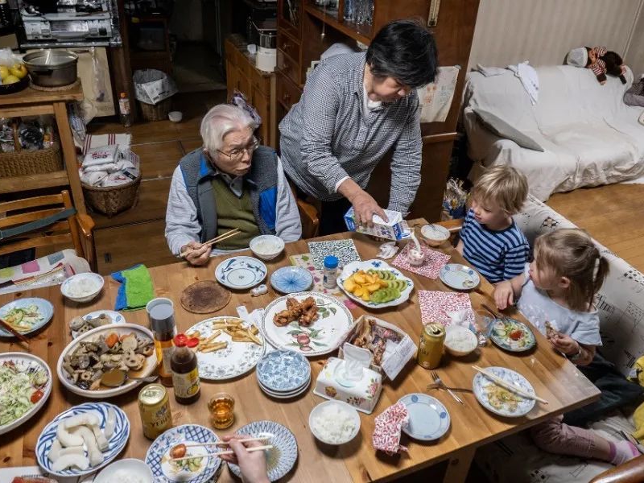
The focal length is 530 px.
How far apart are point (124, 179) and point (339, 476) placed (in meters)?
3.00

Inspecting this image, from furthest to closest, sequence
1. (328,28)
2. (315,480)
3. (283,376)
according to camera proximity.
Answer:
(328,28)
(283,376)
(315,480)

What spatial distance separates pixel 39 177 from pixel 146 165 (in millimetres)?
1156

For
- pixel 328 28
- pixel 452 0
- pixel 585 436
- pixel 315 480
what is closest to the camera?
pixel 315 480

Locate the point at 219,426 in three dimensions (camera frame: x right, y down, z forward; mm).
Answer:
(-267, 479, 1367)

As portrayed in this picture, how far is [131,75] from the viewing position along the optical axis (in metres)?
4.98

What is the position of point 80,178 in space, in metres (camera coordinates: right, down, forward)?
(-1.67, -0.44, 3.64)

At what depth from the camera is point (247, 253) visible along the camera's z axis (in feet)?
6.73

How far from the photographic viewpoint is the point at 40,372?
4.84ft

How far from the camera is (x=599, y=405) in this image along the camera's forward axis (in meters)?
1.90

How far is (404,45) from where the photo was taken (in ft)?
6.21

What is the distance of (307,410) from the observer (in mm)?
1431

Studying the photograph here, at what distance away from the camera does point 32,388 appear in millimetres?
1438

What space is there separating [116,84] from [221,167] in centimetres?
343

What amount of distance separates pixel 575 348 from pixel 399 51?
3.84ft

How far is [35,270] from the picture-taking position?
231cm

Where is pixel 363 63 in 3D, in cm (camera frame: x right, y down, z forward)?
(17, -72, 216)

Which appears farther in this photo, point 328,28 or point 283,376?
point 328,28

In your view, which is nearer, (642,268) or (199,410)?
(199,410)

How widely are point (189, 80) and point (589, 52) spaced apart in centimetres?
422

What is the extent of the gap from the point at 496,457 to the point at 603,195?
11.1 feet

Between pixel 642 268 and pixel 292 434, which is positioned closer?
pixel 292 434

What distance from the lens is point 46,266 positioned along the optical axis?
2.33 m
